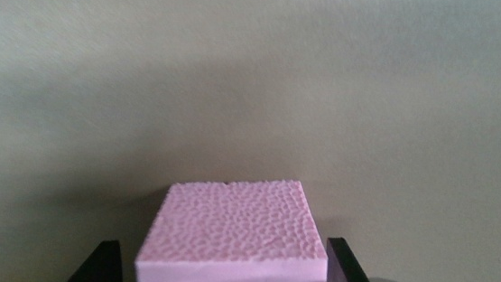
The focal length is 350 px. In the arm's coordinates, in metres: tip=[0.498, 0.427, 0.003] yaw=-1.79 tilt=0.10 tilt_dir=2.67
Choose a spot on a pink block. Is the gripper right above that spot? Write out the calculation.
Pink block: at (232, 235)
Where the gripper would land: (225, 234)
Offset right in the image ≈ 0.006 m
Offset up in the image ≈ 0.027 m
Image right, in the arm's axes = (cos(yaw), sin(yaw)) = (cos(-1.79), sin(-1.79)) = (-0.217, -0.976)
Image up, in the arm's axes = (-sin(yaw), cos(yaw)) = (0.976, -0.217)
Move = offset right × image right + offset up × image up = 0.006 × (-0.217, -0.976) + 0.027 × (0.976, -0.217) = (0.025, -0.012) m
New position = tip + move = (0.498, 0.427) + (0.025, -0.012) = (0.523, 0.415) m
Distance to move = √(0.025² + (-0.012)²) = 0.028 m
Lined up (within 0.02 m)? 0.028 ≥ 0.02, so no
